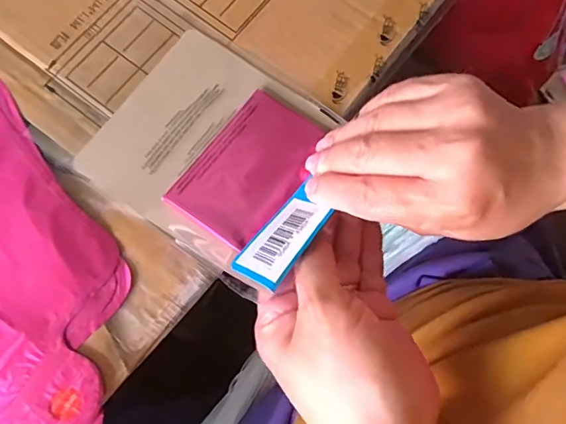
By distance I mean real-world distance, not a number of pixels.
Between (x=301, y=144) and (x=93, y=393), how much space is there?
17.2 cm

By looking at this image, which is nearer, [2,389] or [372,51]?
[2,389]

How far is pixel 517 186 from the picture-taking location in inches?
8.51

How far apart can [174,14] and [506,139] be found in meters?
0.215

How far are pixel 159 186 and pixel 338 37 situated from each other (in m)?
0.148

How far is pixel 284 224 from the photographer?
250 mm

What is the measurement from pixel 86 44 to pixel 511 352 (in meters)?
0.304

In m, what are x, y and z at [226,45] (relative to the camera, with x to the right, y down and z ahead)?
(-0.035, -0.105, 0.304)

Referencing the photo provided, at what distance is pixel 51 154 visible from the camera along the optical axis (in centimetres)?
28.3

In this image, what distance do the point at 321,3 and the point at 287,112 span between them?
84 millimetres

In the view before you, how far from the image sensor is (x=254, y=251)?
0.799ft

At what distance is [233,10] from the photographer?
12.26 inches

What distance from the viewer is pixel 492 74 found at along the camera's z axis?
2.213 feet

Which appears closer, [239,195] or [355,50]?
[239,195]

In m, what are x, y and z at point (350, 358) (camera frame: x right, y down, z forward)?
(0.028, 0.061, 0.199)

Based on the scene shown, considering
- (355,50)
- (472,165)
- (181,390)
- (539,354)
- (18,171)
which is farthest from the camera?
(181,390)

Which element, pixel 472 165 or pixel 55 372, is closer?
pixel 472 165

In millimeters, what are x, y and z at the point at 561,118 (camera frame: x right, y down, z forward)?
(137, -46, 237)

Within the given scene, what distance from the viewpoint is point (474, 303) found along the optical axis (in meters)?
0.316

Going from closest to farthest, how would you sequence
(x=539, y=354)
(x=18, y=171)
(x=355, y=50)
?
(x=539, y=354) → (x=18, y=171) → (x=355, y=50)

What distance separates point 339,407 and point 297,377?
23mm

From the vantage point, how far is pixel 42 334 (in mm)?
253

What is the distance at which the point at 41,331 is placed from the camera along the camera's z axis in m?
0.253
